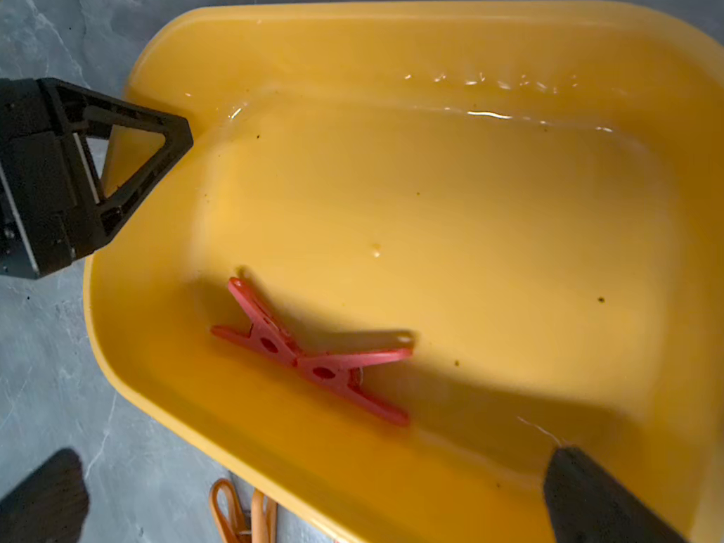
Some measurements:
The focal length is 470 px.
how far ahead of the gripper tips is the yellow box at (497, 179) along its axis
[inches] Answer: Looks like 4.6 in.
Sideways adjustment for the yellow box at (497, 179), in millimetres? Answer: Close to 79 mm to the right.
